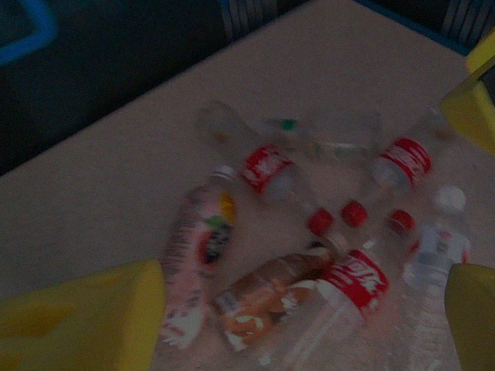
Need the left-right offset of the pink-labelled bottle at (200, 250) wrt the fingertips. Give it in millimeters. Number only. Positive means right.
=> -107
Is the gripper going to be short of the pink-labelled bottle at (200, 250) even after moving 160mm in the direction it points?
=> yes
